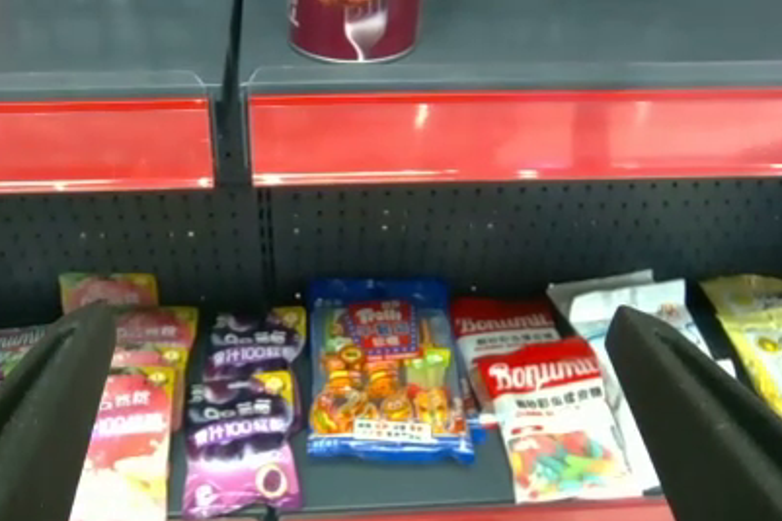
A gripper closing on the purple candy bag seen at (242,467) needs an opening of about 10 centimetres.
The actual distance between the purple candy bag seen at (242,467) and the maroon can seen at (353,28) is close to 41 centimetres.
The purple candy bag seen at (242,467) has a depth from the camera of 60 centimetres.
The physical width of the blue-edged candy bag seen at (385,410) comes out to 15 centimetres.
From the red shelf lip seen at (714,131) to the blue-edged candy bag seen at (385,410) it is 39 centimetres.
Comparing how far the blue-edged candy bag seen at (385,410) and the red shelf lip seen at (714,131) are from the camera, the farther is the blue-edged candy bag.
